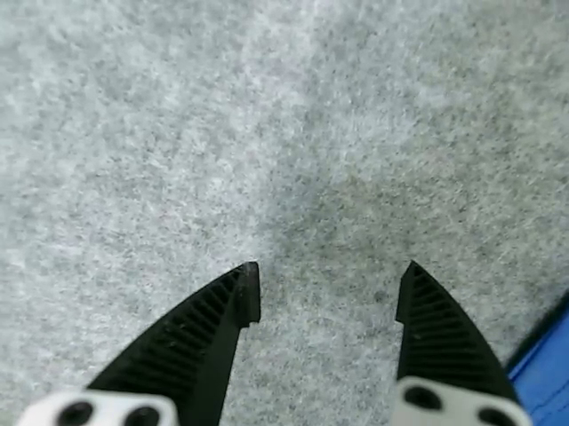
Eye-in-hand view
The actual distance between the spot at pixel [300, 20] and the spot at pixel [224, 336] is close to 88 millimetres.
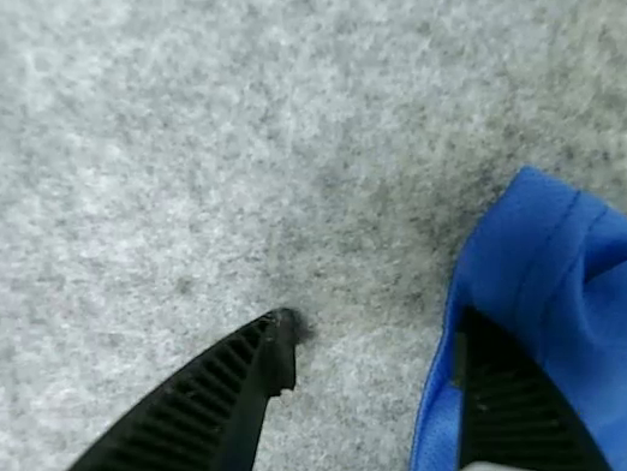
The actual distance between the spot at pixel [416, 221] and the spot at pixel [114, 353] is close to 71 millimetres.
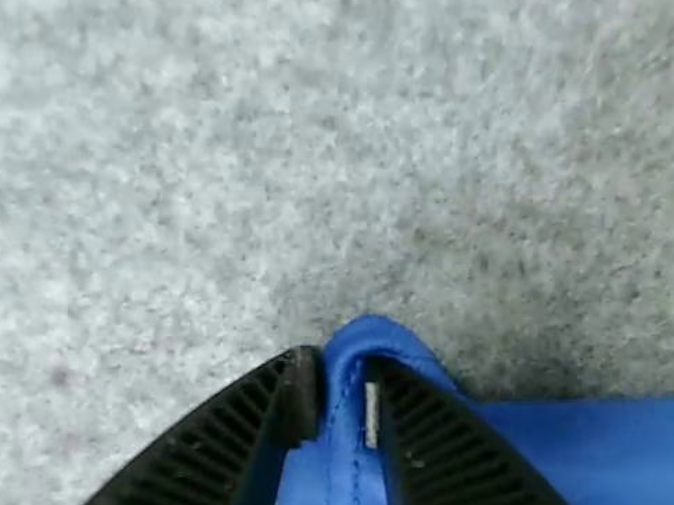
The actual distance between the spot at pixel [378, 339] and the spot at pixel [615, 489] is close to 53 millimetres.
